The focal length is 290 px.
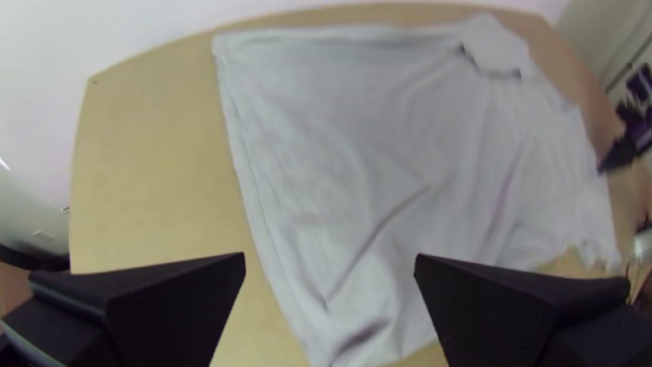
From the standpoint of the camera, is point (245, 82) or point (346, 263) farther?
point (245, 82)

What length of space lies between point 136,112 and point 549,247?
62.5 centimetres

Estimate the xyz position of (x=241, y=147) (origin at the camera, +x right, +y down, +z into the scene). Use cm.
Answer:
(-10.3, -4.4, 34.1)

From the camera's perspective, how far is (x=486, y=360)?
57mm

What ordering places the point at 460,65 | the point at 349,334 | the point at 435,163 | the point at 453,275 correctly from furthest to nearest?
1. the point at 460,65
2. the point at 435,163
3. the point at 349,334
4. the point at 453,275

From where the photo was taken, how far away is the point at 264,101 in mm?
372

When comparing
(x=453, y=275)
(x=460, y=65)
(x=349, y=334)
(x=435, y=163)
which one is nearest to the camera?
(x=453, y=275)

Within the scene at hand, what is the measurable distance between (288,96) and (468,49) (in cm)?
35.6

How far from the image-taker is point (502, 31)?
0.52 metres

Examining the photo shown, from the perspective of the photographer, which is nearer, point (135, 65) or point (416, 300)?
point (416, 300)

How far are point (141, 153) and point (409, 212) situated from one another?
34.9cm

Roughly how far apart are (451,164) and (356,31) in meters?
0.28

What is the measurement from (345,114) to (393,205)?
134 millimetres

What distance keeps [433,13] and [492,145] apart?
33.9 cm

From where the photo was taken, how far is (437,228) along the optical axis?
1.031 ft

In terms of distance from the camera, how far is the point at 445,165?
1.145 feet

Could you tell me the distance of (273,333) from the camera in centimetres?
25.7

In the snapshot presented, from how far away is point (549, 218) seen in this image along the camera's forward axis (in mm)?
327

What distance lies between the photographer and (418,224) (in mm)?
315

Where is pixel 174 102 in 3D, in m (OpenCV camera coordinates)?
(-0.217, -0.117, 0.366)

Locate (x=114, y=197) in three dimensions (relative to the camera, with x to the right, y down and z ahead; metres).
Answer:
(-0.272, 0.018, 0.301)

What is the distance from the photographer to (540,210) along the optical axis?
33.1 centimetres

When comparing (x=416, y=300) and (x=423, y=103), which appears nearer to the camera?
(x=416, y=300)
